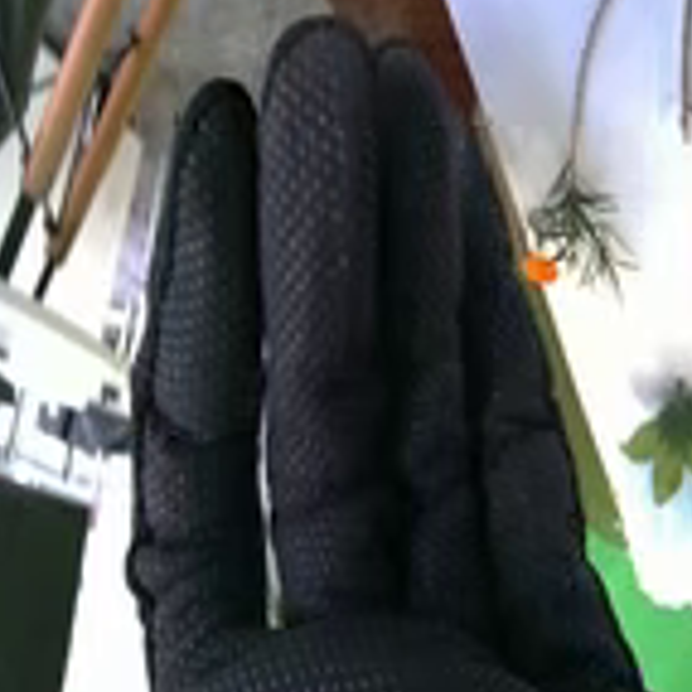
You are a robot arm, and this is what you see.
| pixel (655, 466) camera distance | 197 millimetres. |
| pixel (2, 675) range from camera | 589 millimetres. |
| pixel (26, 670) distance from pixel (41, 597) | 43 millimetres. |
| spatial distance pixel (655, 466) to pixel (2, 675) | 624 millimetres. |
